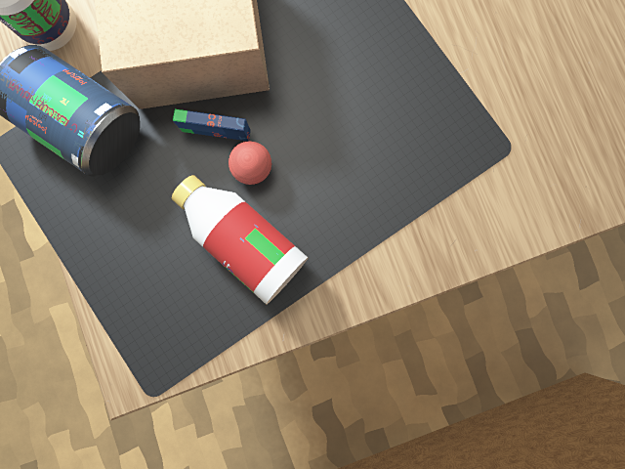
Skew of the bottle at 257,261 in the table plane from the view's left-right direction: 42 deg
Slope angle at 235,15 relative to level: 0 deg
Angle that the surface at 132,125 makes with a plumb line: 0 deg
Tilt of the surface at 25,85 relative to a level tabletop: 3 deg
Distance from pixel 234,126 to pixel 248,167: 4.1 centimetres
